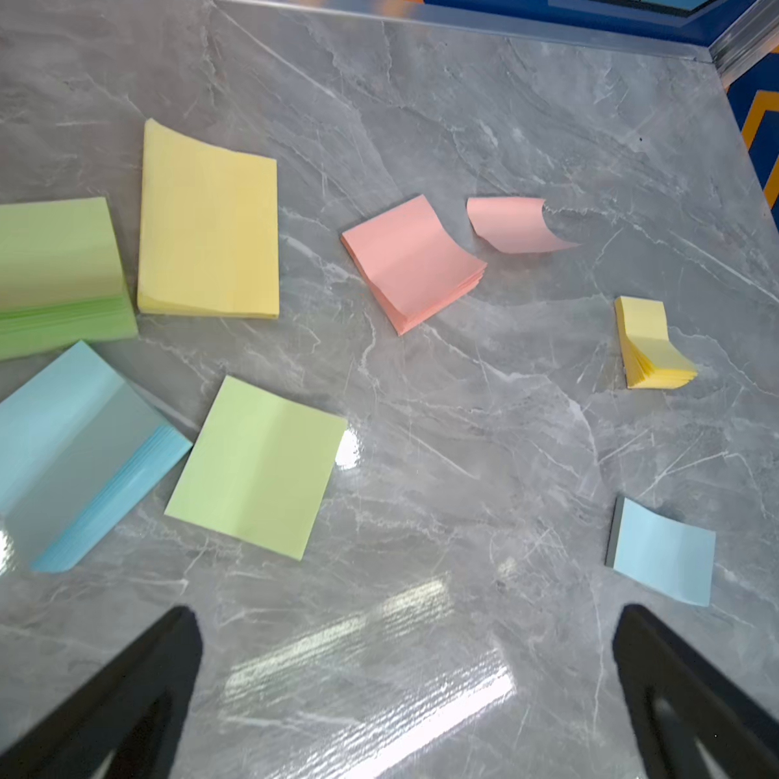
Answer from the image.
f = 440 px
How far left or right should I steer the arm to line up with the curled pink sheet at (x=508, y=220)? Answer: My estimate is 3.2 inches right.
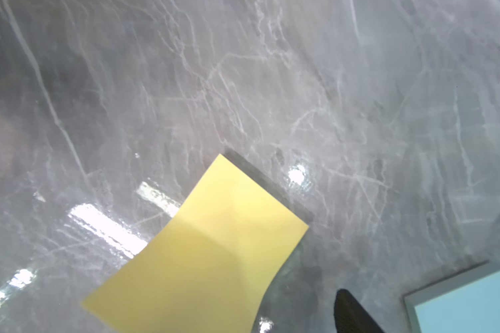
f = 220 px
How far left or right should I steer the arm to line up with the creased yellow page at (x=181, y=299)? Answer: My estimate is 1.2 inches left.
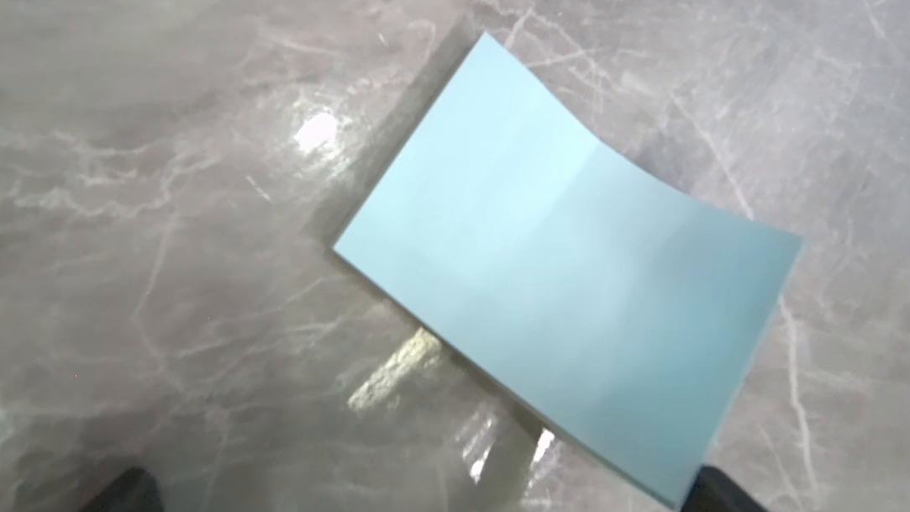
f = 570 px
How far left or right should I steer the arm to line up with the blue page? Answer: My estimate is 1.3 inches right.
